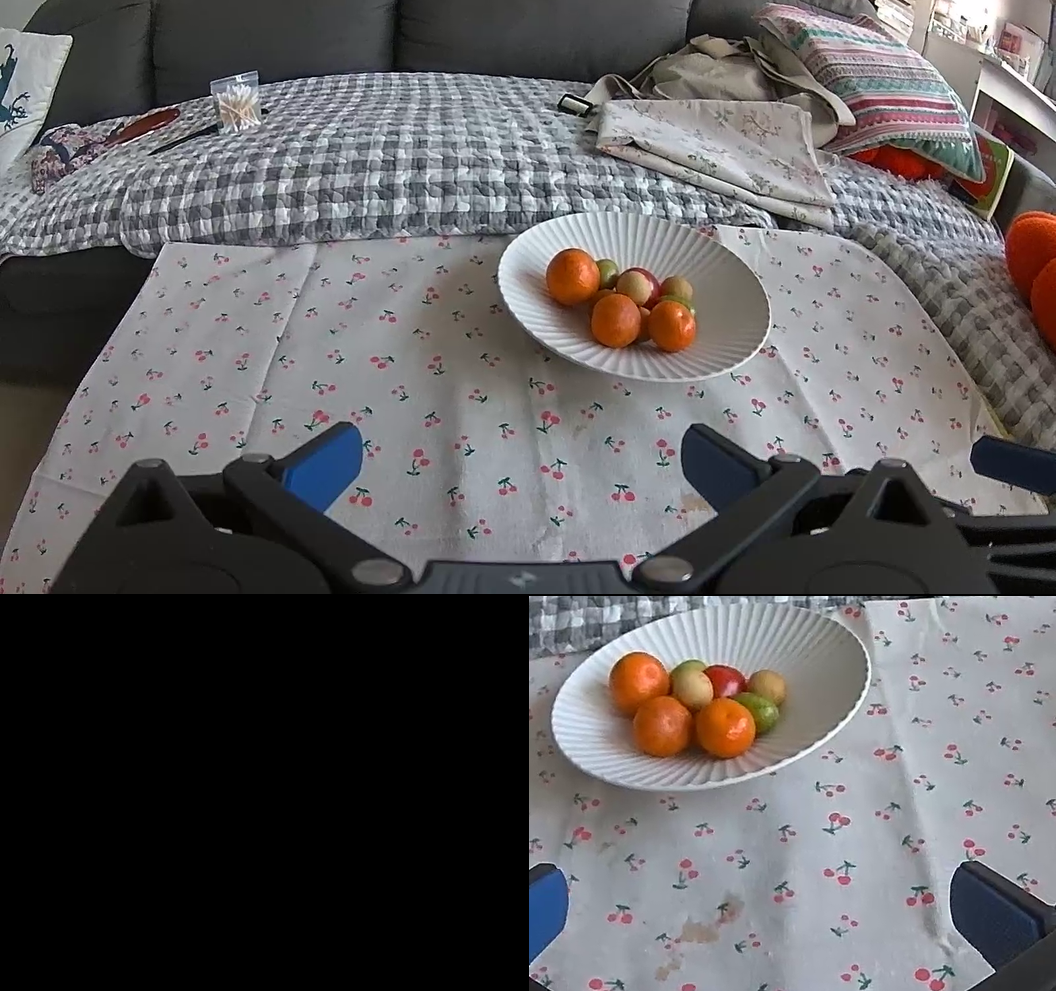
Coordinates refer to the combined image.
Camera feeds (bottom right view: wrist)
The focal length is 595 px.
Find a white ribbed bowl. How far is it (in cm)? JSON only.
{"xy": [823, 662], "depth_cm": 41.3}
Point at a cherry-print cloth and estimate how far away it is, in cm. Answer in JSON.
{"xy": [998, 749], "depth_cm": 35.4}
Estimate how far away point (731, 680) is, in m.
0.40
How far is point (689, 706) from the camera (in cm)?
37.7
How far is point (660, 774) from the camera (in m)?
0.34
